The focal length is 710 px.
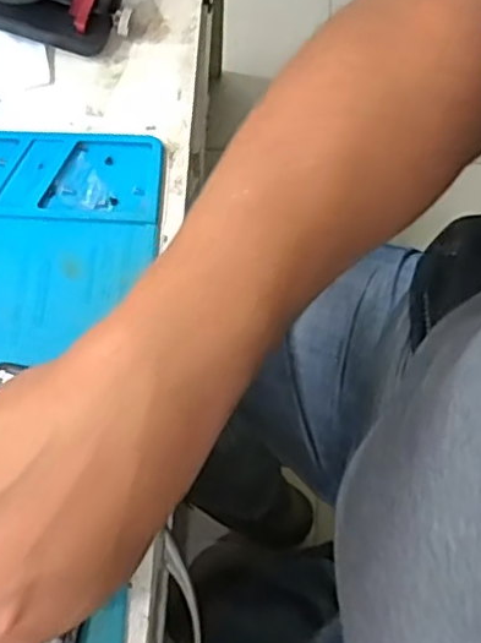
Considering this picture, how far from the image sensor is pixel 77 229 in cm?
36.5

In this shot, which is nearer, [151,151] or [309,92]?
[309,92]

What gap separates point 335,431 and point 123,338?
0.32 metres

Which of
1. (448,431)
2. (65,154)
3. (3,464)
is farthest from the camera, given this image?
(65,154)

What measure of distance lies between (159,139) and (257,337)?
158 millimetres

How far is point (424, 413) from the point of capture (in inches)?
14.23

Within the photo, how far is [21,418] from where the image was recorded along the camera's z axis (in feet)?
0.84

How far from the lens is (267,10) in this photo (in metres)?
1.26

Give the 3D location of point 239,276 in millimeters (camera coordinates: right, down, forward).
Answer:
(-1, -18, 273)

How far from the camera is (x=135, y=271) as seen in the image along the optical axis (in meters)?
0.36

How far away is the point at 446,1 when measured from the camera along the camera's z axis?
0.29 metres

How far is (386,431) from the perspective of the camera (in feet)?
1.30

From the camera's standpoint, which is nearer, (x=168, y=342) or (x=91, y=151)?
(x=168, y=342)

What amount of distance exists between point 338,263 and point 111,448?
0.12m

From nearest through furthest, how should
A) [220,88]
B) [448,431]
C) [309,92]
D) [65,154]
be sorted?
1. [309,92]
2. [448,431]
3. [65,154]
4. [220,88]

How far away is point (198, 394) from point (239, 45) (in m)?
1.10

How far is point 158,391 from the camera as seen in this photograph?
25.5 cm

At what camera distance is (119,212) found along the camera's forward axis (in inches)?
14.48

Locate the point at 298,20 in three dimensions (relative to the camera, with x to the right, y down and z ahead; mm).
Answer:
(105, -555, 1284)

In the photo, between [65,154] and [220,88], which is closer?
[65,154]

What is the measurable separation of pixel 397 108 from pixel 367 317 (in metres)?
0.26

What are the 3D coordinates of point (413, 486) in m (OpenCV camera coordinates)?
(0.076, 0.074, 0.350)

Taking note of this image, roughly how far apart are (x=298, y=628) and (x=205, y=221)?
611mm
